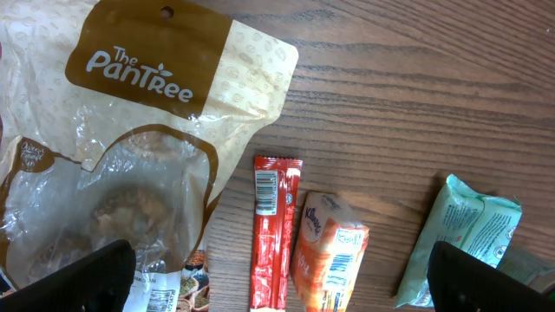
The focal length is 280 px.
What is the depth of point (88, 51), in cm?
14.2
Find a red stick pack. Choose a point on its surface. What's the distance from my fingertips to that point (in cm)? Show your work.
Where the fingertips would meet: at (275, 256), depth ~ 9.5 cm
Red stick pack: at (276, 170), depth ~ 19.6 cm
Ahead = object depth - fingertip depth = 19.6 - 9.5 = 10.1 cm
Right of the fingertips ~ 0.0 cm
Down from the fingertips ~ -2.4 cm
Total distance = sqrt(ahead**2 + right**2 + down**2) = sqrt(10.1**2 + 0.0**2 + (-2.4)**2) = 10.4 cm
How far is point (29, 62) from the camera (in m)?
0.140
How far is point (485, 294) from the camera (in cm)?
6.5
